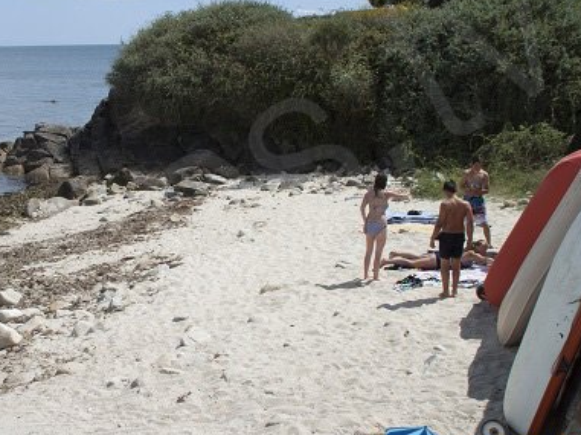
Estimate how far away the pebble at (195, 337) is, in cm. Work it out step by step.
Edge pixels: (180, 338), (211, 336)
Actual size: about 35.1 cm
Size in pixels = sqrt((211 - 180)^2 + (338 - 336)^2) = 31 px
Focal length: about 860 px
Depth = focal length * actual size / size in pixels = 860 * 35.1 / 31 = 973.7 cm
